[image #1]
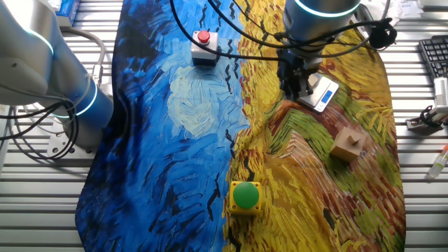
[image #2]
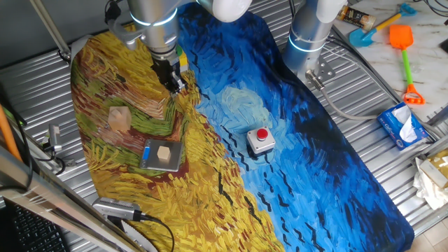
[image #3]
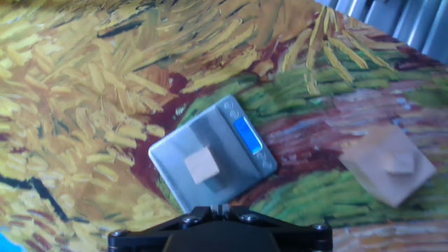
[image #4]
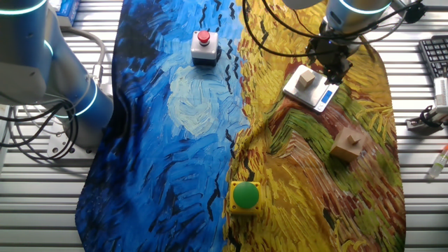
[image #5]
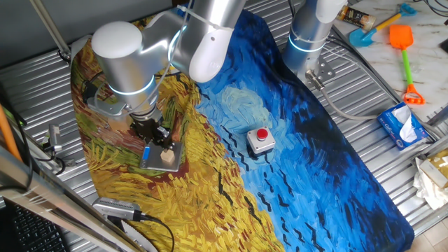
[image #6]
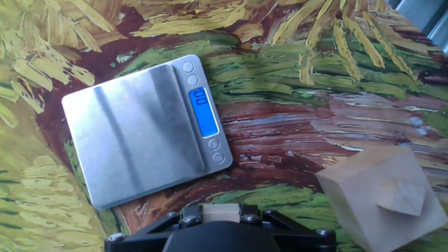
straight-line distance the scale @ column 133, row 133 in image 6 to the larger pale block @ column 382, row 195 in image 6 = 19.7 centimeters
